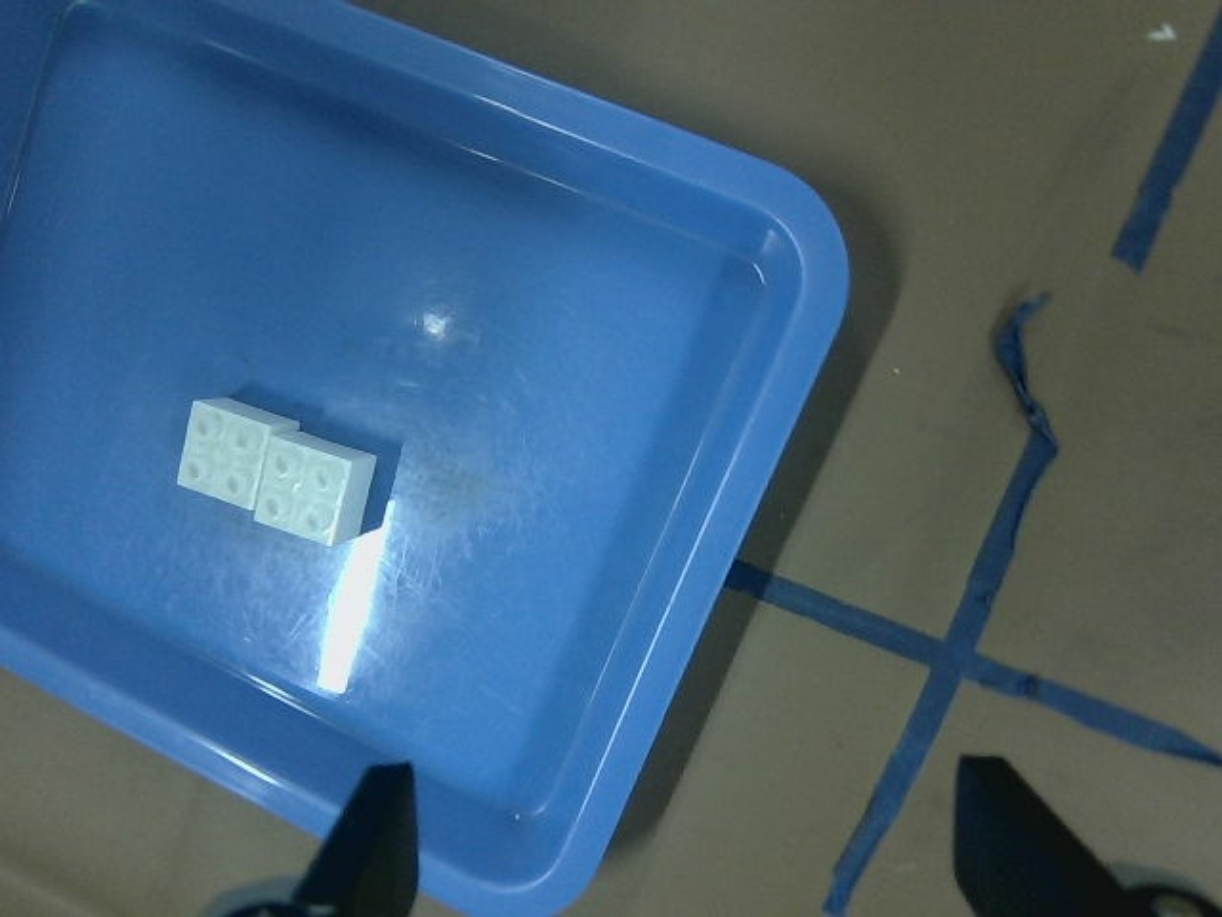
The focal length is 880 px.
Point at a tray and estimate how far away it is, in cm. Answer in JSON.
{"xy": [764, 442], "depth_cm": 26.4}
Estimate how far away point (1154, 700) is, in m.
0.280
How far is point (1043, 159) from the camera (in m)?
0.268
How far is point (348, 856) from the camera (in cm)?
11.5
